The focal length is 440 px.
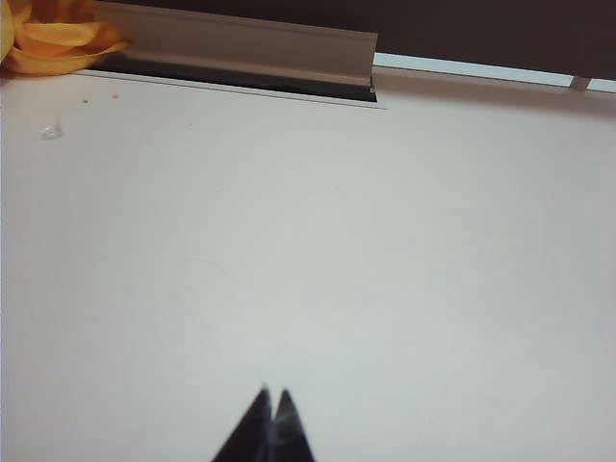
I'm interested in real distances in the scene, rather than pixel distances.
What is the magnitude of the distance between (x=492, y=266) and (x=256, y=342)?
0.177 m

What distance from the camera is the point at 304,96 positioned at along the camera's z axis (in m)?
0.524

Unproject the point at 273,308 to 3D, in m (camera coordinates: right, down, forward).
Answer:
(-0.025, 0.046, 0.261)

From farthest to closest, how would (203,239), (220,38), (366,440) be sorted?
(220,38) → (203,239) → (366,440)

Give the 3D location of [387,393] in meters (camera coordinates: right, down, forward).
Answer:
(0.036, 0.082, 0.224)

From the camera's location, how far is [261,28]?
1.865 ft

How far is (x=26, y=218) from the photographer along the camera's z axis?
0.302m

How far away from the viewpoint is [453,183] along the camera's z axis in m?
0.398

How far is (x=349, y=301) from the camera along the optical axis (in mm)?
271

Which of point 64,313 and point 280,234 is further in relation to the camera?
point 280,234

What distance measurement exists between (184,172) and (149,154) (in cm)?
4.3

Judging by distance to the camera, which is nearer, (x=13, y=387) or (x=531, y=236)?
(x=13, y=387)

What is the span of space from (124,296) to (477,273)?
0.753 ft

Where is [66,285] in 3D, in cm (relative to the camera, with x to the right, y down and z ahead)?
(-14.7, 3.1, 25.9)

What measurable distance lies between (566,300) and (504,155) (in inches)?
8.10

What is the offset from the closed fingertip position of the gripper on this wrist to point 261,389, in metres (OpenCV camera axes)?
(-0.018, 0.041, 0.124)

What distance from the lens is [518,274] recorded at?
1.009 feet

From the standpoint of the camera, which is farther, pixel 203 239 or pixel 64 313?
pixel 203 239

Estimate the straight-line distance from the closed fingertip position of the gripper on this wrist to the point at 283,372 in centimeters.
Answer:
13.7

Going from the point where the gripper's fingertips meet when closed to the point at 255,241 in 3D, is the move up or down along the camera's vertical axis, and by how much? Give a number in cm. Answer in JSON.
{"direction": "up", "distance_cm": 3.2}

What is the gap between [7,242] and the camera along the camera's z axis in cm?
28.3

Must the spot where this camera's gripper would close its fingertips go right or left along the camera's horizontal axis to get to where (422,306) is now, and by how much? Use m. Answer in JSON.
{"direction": "right", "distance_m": 0.076}

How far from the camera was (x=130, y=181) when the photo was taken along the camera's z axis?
35.0 cm

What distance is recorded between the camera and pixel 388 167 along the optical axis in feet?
1.342

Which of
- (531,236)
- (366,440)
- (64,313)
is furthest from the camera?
(531,236)

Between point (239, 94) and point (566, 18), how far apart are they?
0.444 meters

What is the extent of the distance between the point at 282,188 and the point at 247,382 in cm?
18.2
